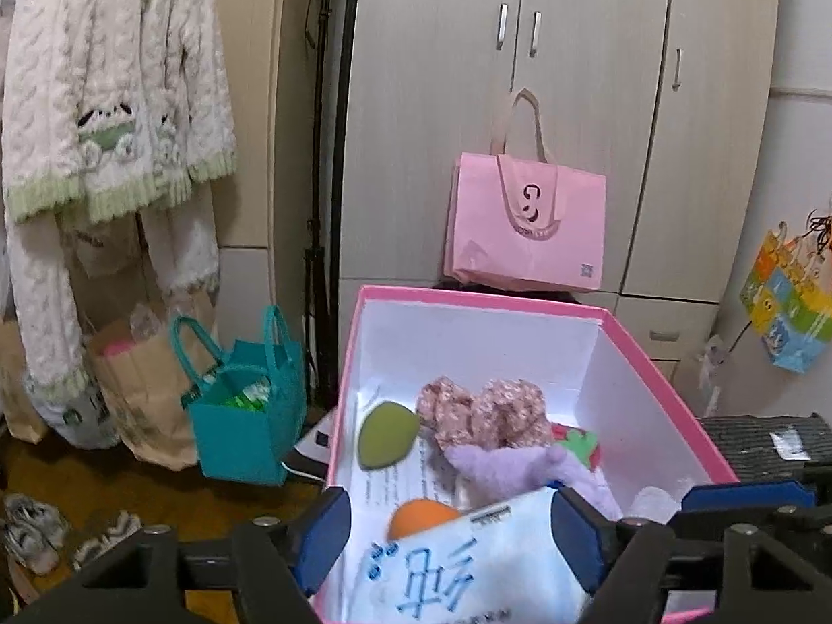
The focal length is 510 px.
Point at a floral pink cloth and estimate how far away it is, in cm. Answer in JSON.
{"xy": [508, 415], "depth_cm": 32.6}
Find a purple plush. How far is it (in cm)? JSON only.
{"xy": [504, 473], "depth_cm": 27.3}
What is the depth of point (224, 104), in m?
0.854
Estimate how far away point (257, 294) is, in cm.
121.2
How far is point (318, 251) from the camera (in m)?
1.188
